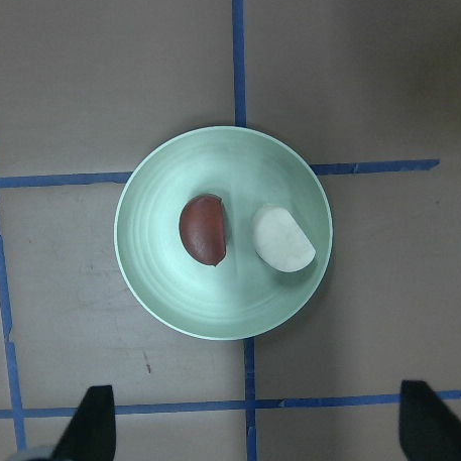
What about the plate at (240, 298), within 10 centimeters of the jaw tips?
no
